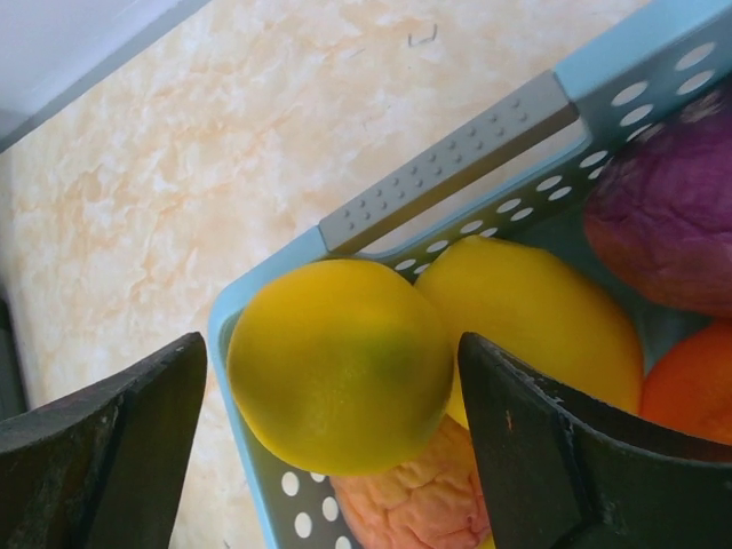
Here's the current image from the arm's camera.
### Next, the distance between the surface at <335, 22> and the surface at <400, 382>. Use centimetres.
Roughly 21.3 cm.

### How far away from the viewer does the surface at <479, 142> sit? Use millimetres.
Roughly 131 mm.

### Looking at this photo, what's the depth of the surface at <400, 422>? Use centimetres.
Roughly 12.8 cm.

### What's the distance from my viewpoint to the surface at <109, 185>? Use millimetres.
Roughly 371 mm.

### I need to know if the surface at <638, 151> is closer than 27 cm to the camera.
Yes.

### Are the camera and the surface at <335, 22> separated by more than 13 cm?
Yes.

